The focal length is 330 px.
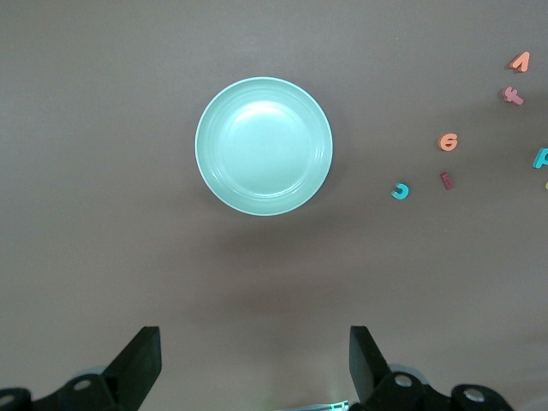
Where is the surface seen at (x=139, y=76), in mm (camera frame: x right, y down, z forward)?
(-196, -190, 470)

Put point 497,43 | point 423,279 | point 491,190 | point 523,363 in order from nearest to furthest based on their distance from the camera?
point 497,43 → point 491,190 → point 423,279 → point 523,363

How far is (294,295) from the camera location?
0.573m

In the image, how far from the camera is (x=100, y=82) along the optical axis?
0.472m

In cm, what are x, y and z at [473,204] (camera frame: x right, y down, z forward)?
(31.5, -0.8, 52.9)

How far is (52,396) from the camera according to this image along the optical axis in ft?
0.343

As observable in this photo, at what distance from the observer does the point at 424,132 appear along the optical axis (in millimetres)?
496

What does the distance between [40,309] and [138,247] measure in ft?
0.719

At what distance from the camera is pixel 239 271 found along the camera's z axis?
55.9cm

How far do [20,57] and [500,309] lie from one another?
0.861 m

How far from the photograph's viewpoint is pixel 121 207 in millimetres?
525

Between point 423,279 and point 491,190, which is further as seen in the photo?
point 423,279

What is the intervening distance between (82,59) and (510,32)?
0.600m

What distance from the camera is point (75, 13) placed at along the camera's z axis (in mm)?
447

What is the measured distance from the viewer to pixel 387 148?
1.649 ft

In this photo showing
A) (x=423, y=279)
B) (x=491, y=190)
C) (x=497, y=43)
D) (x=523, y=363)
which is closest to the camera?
(x=497, y=43)

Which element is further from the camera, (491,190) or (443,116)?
(491,190)

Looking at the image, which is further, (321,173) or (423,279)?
(423,279)

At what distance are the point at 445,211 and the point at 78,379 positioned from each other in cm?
54.6

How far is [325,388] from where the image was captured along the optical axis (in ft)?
2.070

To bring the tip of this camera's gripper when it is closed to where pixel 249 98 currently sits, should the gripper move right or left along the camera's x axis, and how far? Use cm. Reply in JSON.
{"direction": "left", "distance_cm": 2.8}

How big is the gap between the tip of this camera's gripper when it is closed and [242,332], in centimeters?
46.0

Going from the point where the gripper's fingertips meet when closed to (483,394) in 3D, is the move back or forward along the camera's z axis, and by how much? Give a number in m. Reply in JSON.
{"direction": "back", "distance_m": 0.070}

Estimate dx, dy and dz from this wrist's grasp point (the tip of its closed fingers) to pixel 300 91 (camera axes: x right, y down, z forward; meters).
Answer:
(0.043, -0.225, 0.293)

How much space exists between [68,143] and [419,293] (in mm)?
617

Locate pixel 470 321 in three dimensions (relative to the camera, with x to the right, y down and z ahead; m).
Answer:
(0.349, 0.202, 0.592)

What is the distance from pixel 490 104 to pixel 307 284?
39.5cm
